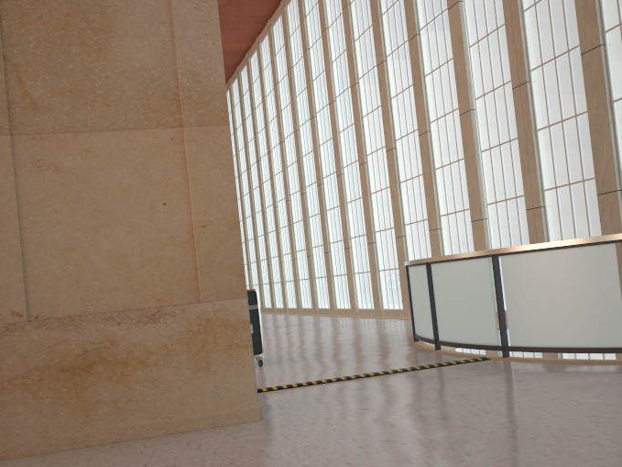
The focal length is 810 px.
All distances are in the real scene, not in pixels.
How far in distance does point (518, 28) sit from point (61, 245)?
17.3m

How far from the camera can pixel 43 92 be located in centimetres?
917

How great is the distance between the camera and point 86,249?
9154 mm

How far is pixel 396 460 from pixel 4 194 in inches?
204

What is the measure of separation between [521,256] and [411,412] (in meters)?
4.42

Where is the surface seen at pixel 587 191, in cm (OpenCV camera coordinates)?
(704, -107, 2065)

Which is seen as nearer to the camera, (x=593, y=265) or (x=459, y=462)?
(x=459, y=462)

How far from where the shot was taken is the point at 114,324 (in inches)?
360

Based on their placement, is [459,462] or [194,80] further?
[194,80]

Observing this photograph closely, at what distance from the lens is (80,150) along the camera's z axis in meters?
9.23

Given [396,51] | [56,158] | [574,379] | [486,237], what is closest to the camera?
[56,158]

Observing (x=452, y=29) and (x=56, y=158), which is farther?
(x=452, y=29)

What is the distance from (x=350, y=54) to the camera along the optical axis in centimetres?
3598

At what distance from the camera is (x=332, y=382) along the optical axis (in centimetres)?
1230

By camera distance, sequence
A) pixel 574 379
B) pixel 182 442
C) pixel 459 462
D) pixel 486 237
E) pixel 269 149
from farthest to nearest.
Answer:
pixel 269 149 > pixel 486 237 > pixel 574 379 > pixel 182 442 > pixel 459 462

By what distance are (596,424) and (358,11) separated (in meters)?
29.9

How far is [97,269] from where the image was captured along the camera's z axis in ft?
30.1

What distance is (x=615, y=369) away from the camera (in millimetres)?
10578

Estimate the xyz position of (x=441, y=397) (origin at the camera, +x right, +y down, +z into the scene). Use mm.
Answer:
(1576, 1987, 9762)

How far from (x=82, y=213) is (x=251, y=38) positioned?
44573 mm

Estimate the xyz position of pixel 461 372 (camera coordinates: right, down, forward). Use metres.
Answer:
(2.22, 2.05, 11.93)

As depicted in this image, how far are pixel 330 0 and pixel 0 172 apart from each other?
31460 mm

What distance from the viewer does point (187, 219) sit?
9498 millimetres
